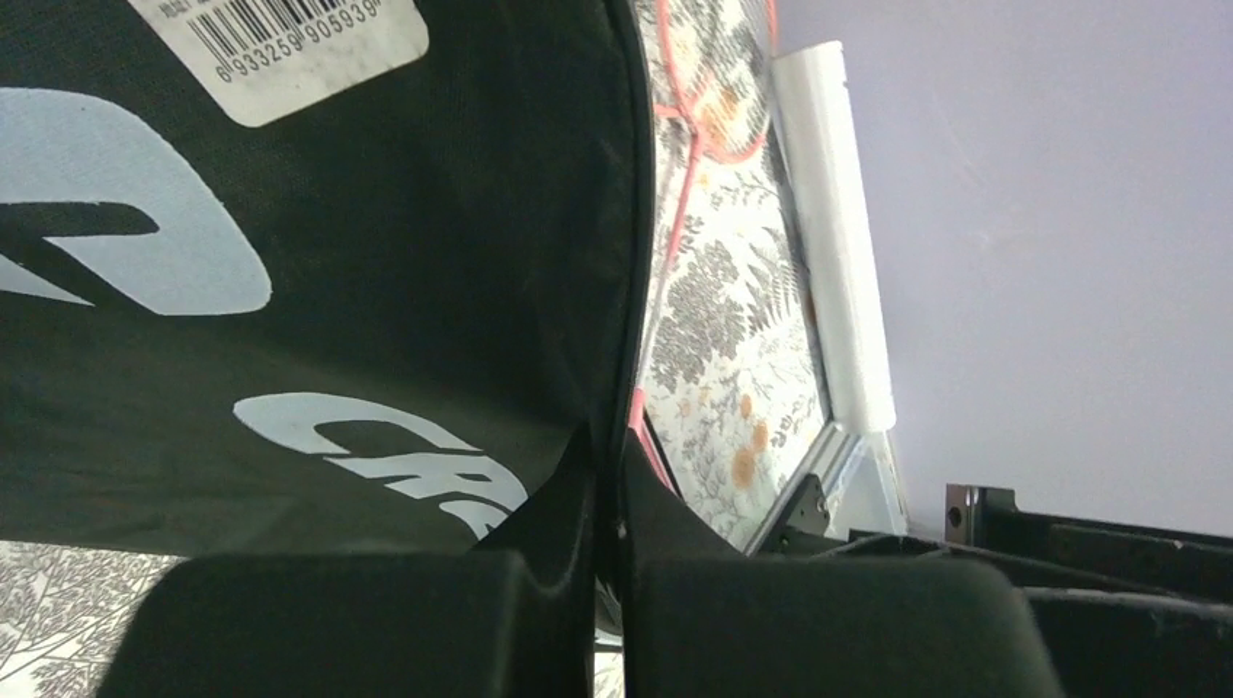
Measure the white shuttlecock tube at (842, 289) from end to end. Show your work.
Real size: about 40.1 cm
Opposite edges: (804, 50), (865, 432)
Apparent size = sqrt((865 - 804)^2 + (432 - 50)^2) = 387 px
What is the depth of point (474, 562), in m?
0.035
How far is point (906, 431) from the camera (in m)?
0.826
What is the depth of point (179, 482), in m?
0.222
